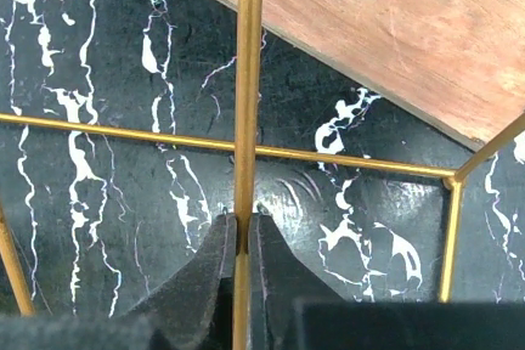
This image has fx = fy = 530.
1. Along the approach direction, how far is the brown wooden board at pixel column 416, row 18 past the fingertips?
Roughly 168mm.
2. How far is the brown wooden board at pixel column 416, row 18 laterally from where the fingertips are?
Approximately 103mm to the right.
